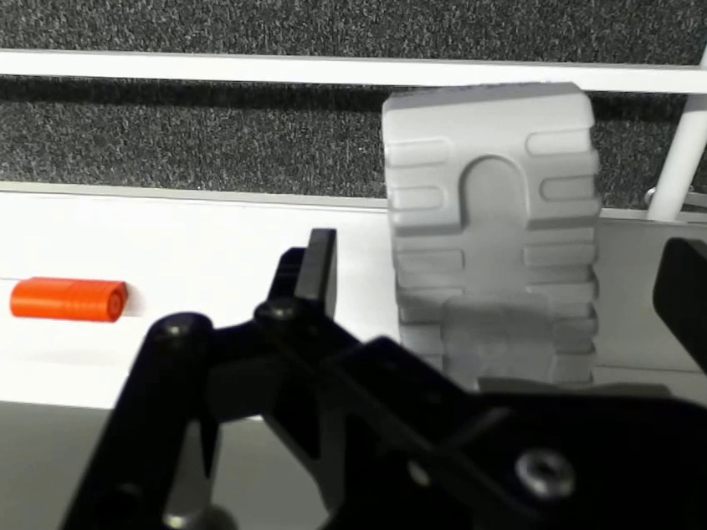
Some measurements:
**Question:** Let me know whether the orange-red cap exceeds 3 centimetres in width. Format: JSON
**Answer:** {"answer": false}

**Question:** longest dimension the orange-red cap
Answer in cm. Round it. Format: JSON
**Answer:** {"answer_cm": 4}

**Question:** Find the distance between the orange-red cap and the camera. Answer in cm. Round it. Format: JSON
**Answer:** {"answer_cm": 24}

